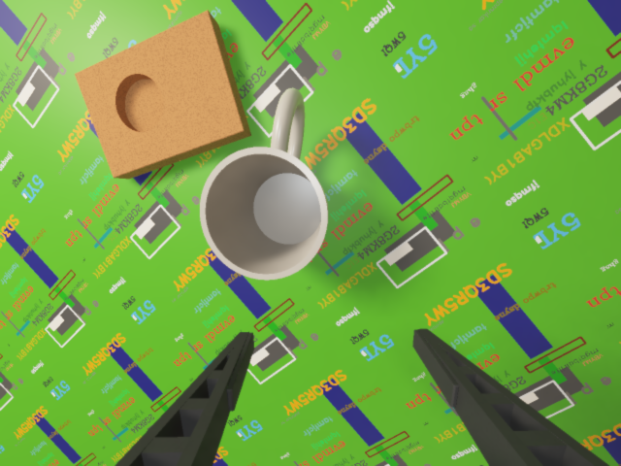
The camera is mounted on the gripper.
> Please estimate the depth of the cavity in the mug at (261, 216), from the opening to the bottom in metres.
0.060
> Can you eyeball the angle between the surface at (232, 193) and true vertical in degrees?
4
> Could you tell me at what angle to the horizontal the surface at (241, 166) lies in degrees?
87
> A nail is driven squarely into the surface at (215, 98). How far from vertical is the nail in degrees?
0
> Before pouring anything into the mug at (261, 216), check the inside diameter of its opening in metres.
0.066
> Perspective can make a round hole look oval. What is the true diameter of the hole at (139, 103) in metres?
0.042
